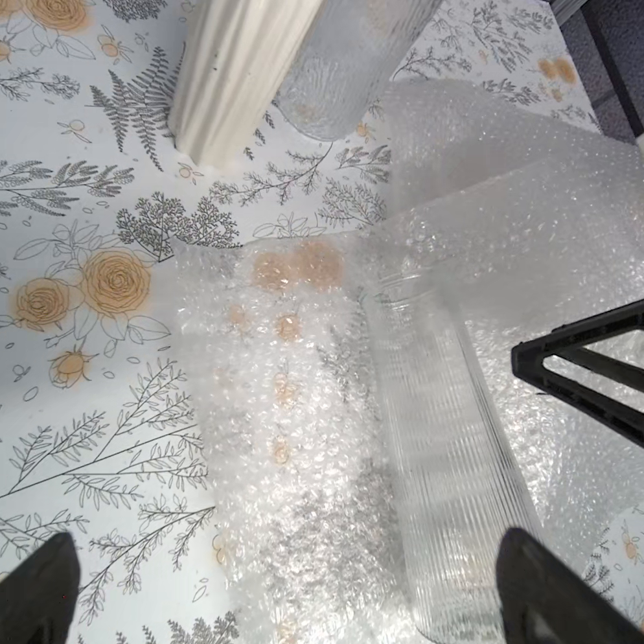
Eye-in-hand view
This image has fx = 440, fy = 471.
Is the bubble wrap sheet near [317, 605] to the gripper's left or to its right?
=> Should be right.
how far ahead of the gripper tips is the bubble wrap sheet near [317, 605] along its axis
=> 9.6 centimeters or so.
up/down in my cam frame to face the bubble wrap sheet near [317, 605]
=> Go down to aim at the bubble wrap sheet near [317, 605].
